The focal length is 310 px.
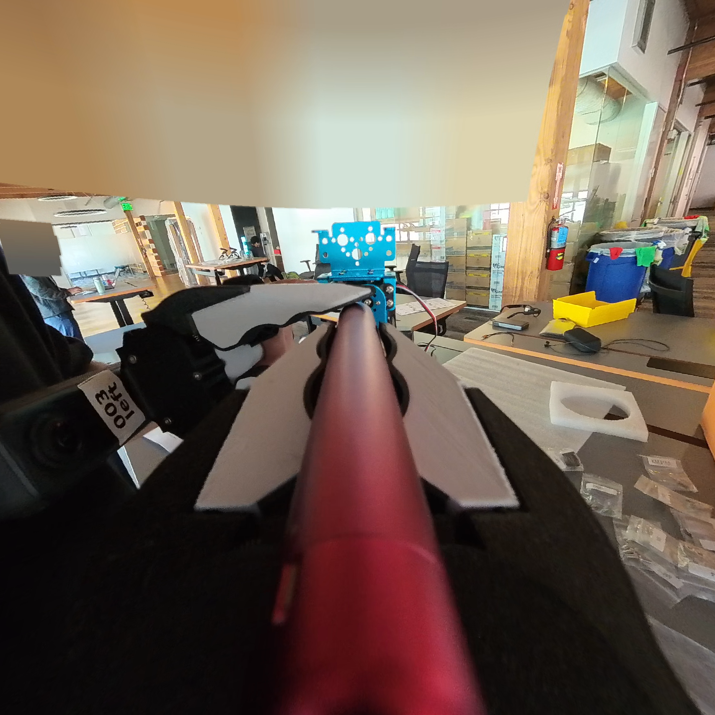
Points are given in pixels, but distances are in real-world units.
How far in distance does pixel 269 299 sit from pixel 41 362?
20.2 cm

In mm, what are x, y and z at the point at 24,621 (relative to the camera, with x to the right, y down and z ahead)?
(-188, 149, 176)

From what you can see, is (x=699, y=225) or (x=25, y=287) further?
(x=699, y=225)

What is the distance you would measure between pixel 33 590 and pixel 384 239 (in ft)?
1.02

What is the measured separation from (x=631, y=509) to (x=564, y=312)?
4.806 ft

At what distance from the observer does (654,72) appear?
3.71m

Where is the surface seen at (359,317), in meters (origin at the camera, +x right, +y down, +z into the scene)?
(0.001, -0.018, 0.141)

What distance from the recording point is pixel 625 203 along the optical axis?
4.45 m

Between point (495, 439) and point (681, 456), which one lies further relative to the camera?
point (681, 456)

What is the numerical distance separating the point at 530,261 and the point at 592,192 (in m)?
1.77

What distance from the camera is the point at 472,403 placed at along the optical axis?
88 mm

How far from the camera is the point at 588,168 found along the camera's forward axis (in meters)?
3.10

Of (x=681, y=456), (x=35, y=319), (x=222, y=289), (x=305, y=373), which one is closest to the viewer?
(x=305, y=373)

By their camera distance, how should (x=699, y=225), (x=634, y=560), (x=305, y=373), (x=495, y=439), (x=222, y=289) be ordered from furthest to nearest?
(x=699, y=225), (x=634, y=560), (x=222, y=289), (x=305, y=373), (x=495, y=439)

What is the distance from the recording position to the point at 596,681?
39 mm

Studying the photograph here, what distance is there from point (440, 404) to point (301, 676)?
0.06m

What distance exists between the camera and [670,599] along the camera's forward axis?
270 mm

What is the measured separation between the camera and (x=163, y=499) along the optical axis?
6.4 centimetres

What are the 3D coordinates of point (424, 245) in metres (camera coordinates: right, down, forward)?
(1.047, -1.765, 4.821)

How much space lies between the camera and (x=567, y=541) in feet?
0.19

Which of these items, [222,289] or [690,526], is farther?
[690,526]

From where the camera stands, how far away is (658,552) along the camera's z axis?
0.30 m

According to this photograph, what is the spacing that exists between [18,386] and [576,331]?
161.7 cm
